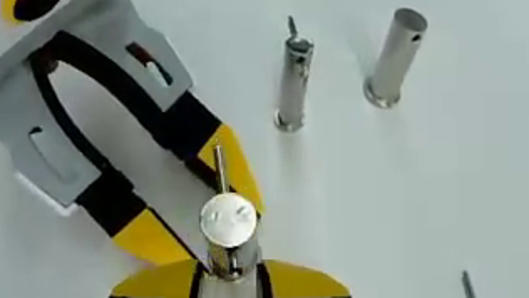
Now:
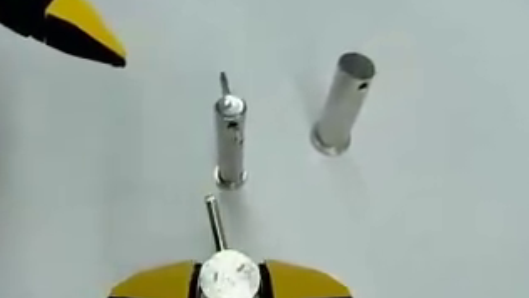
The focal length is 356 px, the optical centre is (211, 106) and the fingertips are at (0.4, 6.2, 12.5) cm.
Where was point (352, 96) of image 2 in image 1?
[405, 48]
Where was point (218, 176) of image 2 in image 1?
[278, 117]
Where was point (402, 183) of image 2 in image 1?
[446, 141]
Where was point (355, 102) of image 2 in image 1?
[408, 55]
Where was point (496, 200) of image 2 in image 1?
out of view
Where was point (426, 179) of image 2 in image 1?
[468, 140]
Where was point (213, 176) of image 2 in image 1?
[274, 117]
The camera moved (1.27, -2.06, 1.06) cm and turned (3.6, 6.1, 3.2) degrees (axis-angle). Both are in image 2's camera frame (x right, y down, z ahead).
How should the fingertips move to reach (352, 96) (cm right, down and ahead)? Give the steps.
Same point in image 1: (405, 48)
Lens distortion: too large to triangulate
Depth by eye: about 16.9 cm
Right of the camera: about 7.1 cm
Down from the camera: about -0.5 cm
Offset = (right, down, depth) - fingertips = (7.1, -0.5, 16.9) - (0.4, 6.2, 12.5) = (6.7, -6.7, 4.4) cm
If I closed now, would that point be between the fingertips? no
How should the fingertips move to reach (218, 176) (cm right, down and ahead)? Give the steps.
Same point in image 1: (278, 117)
Lens distortion: small
Corrected for the turn = (278, 117) rotated by (-3.6, -6.1, -3.2) degrees = (241, 136)
Parallax in y = 136 - 176 = -40 px
Pixels from centre = 136 - 106 = 30 px
Depth = (focal length * move down - pixels from centre * move ahead) / parallax = (356 * (-2.06) - 30 * 1.06) / (-40) = (-733.36 - 31.8) / (-40) = -765.16 / (-40) = 19.1 cm
Right of the camera = (x - centre x) * depth / focal length = (218 - 211) * 19.1 / 356 = 0.4 cm
Down from the camera = (y - centre y) * depth / focal length = (176 - 106) * 19.1 / 356 = 3.8 cm
Offset = (right, down, depth) - fingertips = (0.4, 3.8, 19.1) - (0.4, 6.2, 12.5) = (0.0, -2.4, 6.6) cm
If I closed now, would that point be between the fingertips? no
